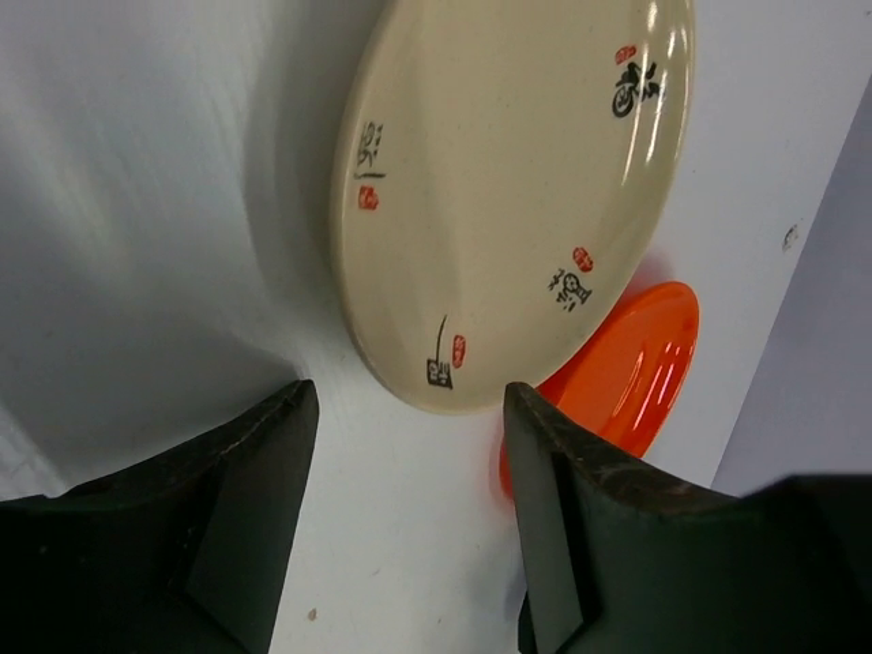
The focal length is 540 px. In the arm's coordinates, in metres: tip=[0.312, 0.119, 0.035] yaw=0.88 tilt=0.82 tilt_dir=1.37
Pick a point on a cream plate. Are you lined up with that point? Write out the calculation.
Cream plate: pixel (504, 179)
Going straight down, the gripper lands at: (388, 380)
Offset right in the picture ~ 0.053 m
Offset up in the picture ~ 0.048 m
Picture right, in the arm's axes = (cos(yaw), sin(yaw)) = (cos(0.88), sin(0.88)) = (0.637, 0.771)
Picture up, in the arm's axes = (-sin(yaw), cos(yaw)) = (-0.771, 0.637)
Move = offset right * picture right + offset up * picture up = 0.053 * (0.637, 0.771) + 0.048 * (-0.771, 0.637) = (-0.003, 0.071) m
Target = tip + move = (0.312, 0.119) + (-0.003, 0.071) = (0.309, 0.190) m
Length of the move = sqrt((-0.003)**2 + 0.071**2) = 0.071 m
Lined up (within 0.02 m)? 0.071 >= 0.02, so no
